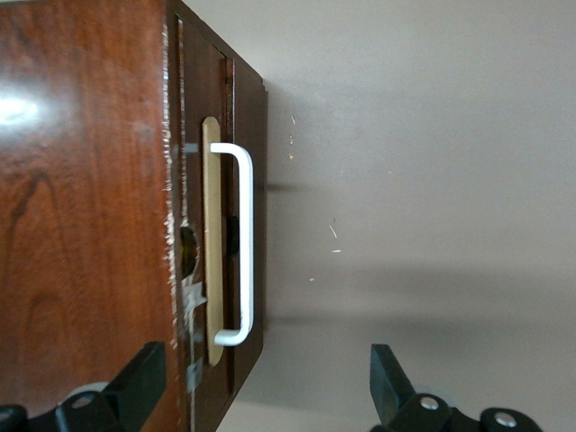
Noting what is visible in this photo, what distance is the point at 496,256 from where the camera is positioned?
1.266 feet

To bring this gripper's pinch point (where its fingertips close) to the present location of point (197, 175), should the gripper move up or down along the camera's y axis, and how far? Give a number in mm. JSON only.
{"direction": "up", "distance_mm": 94}

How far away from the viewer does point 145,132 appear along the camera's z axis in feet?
0.732

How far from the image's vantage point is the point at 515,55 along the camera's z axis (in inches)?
14.01

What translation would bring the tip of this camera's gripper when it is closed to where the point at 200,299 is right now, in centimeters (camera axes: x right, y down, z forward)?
(-5.9, -0.2, 10.1)

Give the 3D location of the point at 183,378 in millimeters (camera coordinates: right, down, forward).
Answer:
(-76, 113, 246)

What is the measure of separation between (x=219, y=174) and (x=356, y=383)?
0.323 meters

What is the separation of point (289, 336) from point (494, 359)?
0.243m

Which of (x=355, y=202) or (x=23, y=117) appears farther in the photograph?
(x=355, y=202)

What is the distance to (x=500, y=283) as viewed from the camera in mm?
389

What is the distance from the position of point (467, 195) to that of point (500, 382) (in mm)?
224

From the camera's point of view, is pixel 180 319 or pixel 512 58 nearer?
pixel 180 319

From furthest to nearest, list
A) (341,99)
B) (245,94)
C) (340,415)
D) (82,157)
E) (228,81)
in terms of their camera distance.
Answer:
(340,415) > (341,99) > (245,94) > (228,81) > (82,157)

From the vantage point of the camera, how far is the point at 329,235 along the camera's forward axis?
42.1cm

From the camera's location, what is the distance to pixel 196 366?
0.862ft

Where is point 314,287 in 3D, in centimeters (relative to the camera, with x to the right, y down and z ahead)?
(3.0, 8.4, 43.4)

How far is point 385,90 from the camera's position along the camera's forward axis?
38.6 cm

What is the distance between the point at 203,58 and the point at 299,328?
1.073 ft

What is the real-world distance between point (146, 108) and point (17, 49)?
0.103m

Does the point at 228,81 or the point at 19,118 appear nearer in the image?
the point at 19,118

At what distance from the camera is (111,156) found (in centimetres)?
23.0

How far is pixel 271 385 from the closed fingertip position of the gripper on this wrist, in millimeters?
340

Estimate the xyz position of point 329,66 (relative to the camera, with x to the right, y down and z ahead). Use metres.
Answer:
(0.044, -0.174, 0.394)

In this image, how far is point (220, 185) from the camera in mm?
287

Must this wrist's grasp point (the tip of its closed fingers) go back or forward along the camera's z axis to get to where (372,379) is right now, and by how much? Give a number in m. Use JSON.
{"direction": "back", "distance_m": 0.019}

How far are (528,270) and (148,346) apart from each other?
0.400 meters

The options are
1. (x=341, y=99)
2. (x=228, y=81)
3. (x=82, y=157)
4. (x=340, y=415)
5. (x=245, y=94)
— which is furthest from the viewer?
(x=340, y=415)
